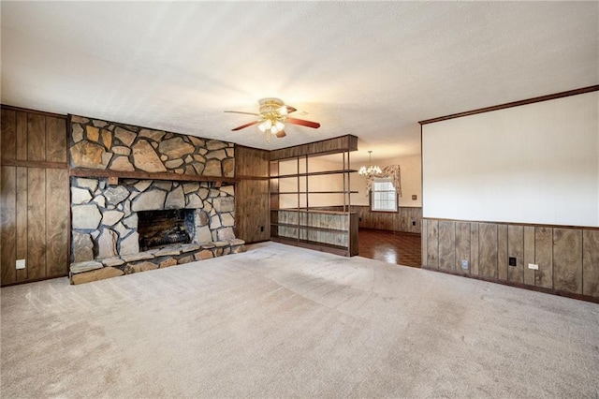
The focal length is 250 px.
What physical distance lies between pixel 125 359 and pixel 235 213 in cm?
438

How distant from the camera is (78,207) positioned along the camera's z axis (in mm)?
4172

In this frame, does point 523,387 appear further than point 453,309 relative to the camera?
No

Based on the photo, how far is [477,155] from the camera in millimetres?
3967

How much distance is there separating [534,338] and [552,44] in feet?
8.61

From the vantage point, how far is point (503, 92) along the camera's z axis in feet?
10.6

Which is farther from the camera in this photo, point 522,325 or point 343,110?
point 343,110

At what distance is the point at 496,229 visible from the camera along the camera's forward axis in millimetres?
3797

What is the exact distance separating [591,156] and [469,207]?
144 centimetres

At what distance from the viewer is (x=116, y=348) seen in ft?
7.09

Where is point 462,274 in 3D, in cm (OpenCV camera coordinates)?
(262, 121, 405)

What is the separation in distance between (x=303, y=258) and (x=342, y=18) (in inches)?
168

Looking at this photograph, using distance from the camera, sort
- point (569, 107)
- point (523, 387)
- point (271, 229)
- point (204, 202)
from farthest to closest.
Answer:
point (271, 229), point (204, 202), point (569, 107), point (523, 387)

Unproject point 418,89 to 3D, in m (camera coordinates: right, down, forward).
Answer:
(1.48, -1.36, 3.13)

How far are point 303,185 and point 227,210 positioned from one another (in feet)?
10.2

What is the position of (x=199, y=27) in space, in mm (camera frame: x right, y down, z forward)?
(-780, -1344, 1974)

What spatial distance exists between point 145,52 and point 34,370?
8.92 ft

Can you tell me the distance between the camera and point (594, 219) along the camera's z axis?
3.15 m

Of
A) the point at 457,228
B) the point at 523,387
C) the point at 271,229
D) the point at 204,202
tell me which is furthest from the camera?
the point at 271,229

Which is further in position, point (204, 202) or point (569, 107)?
point (204, 202)

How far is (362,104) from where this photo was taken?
3.62 metres

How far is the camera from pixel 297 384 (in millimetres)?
1742

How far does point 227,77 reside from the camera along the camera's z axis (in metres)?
2.78
